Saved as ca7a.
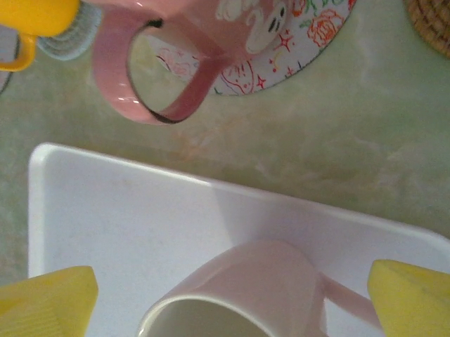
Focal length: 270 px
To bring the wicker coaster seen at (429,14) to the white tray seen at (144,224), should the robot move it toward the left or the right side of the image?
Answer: left
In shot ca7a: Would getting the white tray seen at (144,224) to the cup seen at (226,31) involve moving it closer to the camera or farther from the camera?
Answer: closer
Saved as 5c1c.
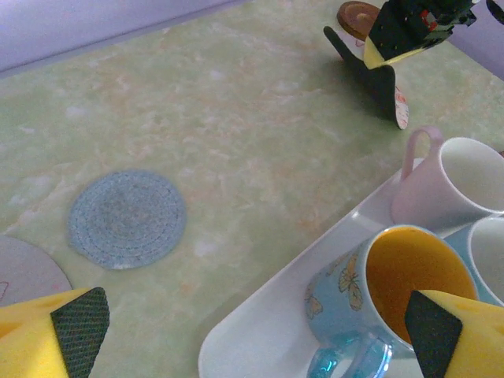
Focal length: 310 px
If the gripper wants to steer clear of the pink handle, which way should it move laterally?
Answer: left
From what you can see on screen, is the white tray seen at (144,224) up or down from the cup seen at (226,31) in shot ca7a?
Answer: down
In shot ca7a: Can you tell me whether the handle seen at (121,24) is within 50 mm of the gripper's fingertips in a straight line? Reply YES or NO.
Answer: NO
